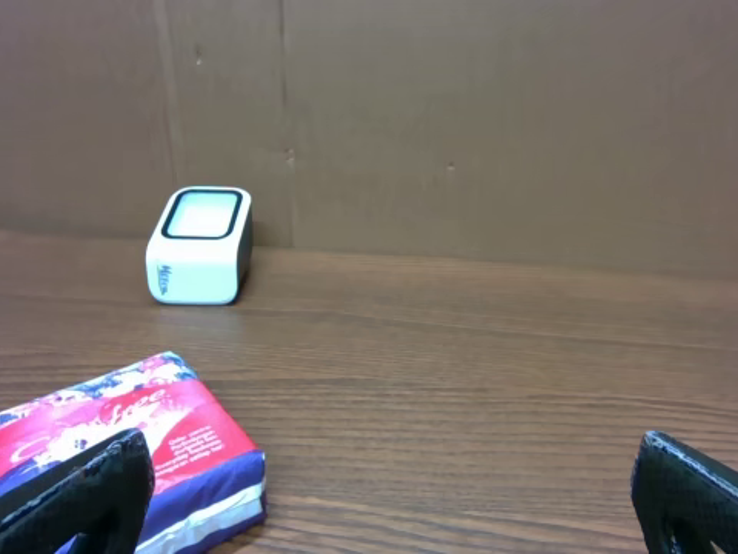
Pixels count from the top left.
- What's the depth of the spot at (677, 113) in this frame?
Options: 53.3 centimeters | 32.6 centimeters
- 53.3 centimeters
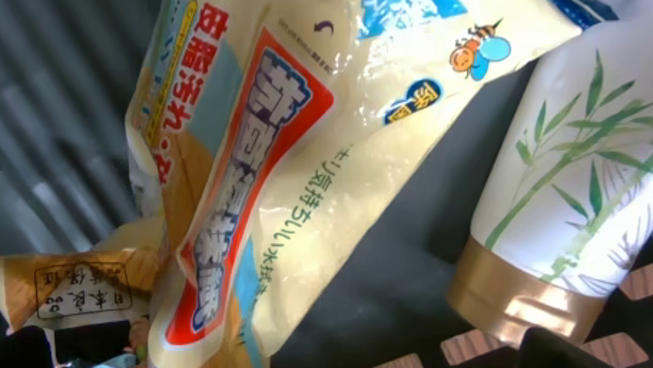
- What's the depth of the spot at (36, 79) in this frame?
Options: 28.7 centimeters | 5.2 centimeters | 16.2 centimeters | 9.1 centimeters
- 16.2 centimeters
